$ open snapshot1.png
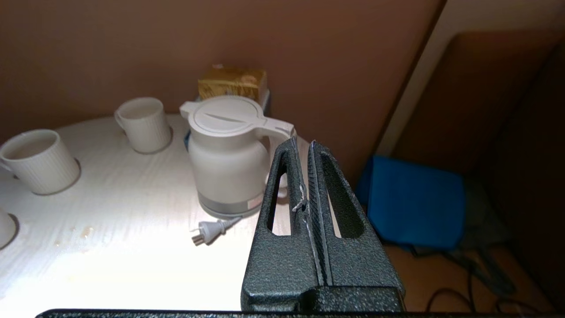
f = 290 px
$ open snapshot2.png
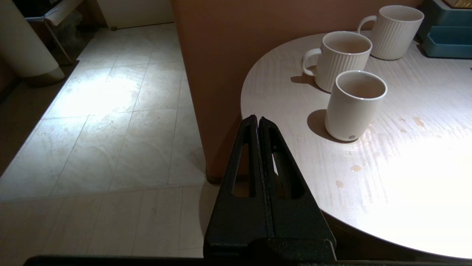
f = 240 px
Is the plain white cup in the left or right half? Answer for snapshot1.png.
left
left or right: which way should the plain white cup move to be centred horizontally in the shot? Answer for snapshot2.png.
left
